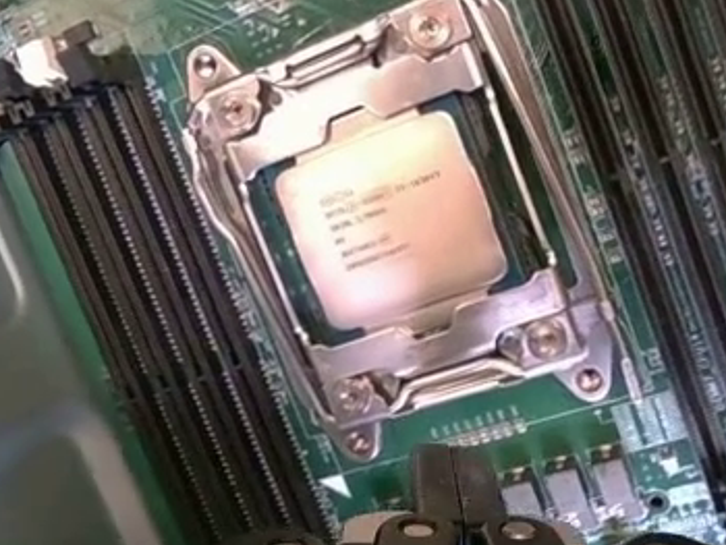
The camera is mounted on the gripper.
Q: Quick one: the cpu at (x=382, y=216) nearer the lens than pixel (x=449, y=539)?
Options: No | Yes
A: No
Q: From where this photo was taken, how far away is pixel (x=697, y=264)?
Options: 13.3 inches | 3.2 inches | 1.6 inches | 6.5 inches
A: 6.5 inches
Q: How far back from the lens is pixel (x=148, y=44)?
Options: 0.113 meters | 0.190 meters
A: 0.190 meters
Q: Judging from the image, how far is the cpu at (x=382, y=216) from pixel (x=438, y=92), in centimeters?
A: 2.9 centimeters
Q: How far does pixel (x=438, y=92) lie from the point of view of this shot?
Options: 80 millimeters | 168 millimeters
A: 168 millimeters
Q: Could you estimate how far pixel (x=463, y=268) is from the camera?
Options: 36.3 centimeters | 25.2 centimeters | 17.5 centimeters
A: 17.5 centimeters
